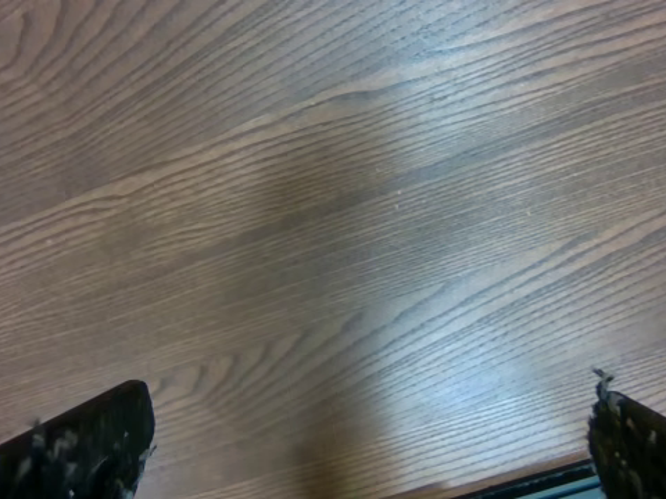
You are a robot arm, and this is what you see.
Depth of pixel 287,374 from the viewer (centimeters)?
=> around 38.4 centimeters
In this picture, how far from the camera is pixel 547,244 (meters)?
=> around 0.330 meters
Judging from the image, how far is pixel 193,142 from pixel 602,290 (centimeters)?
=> around 33.1 centimeters
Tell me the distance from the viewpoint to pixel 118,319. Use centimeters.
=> around 38.5 centimeters
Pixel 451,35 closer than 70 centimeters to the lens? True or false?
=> true
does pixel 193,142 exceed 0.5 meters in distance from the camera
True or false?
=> false
